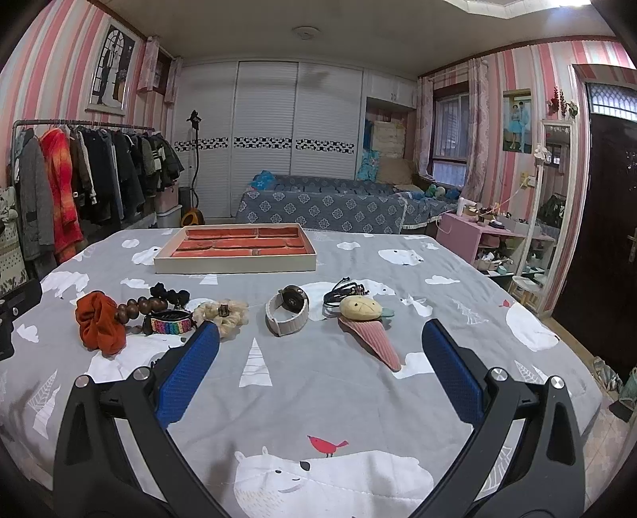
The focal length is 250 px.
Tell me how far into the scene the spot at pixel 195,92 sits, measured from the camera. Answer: Roughly 9.3 ft.
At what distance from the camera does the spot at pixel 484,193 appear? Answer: Roughly 7.1 ft.
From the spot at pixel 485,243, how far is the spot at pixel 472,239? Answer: Roughly 0.7 ft.
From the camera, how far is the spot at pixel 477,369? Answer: Roughly 0.2 ft.
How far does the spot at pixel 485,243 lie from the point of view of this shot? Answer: Roughly 5.5 ft.
